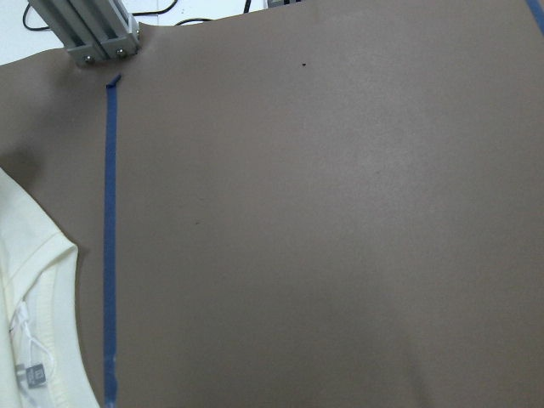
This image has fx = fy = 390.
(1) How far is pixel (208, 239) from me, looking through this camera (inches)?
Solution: It's 12.3in away.
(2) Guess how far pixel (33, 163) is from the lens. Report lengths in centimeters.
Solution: Somewhere near 36.1cm.
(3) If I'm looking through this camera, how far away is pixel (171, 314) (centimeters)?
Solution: 29.3cm or so.
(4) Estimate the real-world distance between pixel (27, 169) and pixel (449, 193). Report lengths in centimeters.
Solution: Estimated: 36.6cm.
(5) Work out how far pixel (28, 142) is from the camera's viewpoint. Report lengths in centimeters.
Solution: Maybe 37.1cm.
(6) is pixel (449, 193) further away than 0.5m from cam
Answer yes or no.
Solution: No
